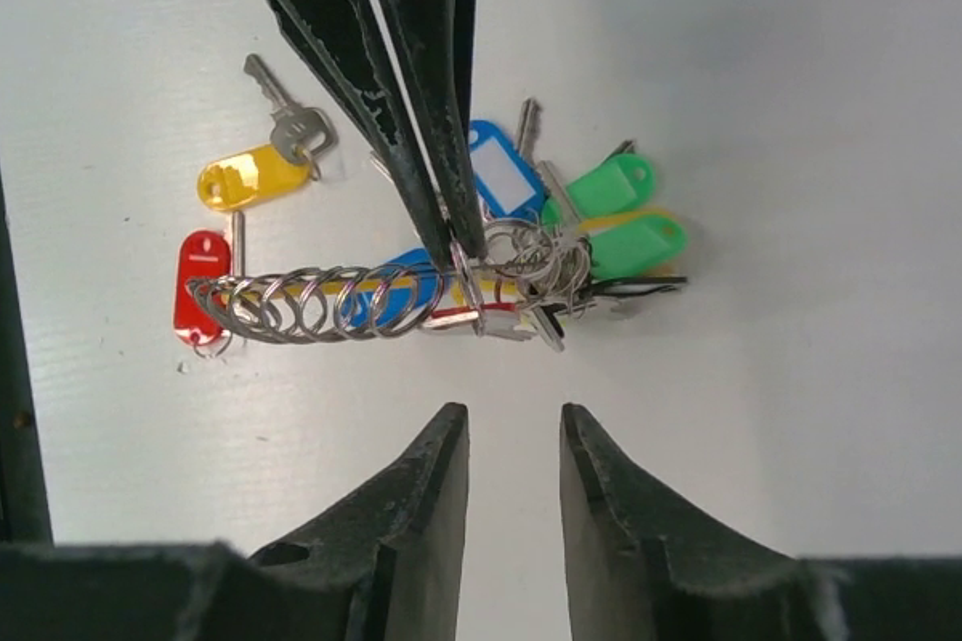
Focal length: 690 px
Does the yellow-tagged key seen at x=247, y=178 stretch wider than 0.012 metres? Write 1 for yes and 0 for no.

1

Can u tell how long the yellow-tagged key seen at x=247, y=178 is
Reply in plain English.

Best guess, 0.042 metres.

